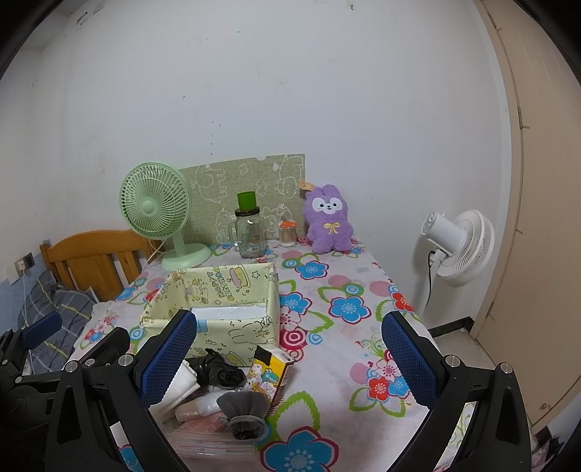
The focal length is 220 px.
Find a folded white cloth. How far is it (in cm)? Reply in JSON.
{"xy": [178, 389], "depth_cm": 21.2}
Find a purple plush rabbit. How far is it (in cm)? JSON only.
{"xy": [329, 219], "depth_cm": 63.0}
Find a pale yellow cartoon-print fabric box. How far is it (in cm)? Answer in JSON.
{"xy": [232, 334], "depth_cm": 26.3}
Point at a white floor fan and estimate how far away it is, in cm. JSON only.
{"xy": [458, 246], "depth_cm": 60.0}
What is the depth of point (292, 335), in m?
0.36
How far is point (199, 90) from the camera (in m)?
0.56
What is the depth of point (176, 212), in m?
0.52
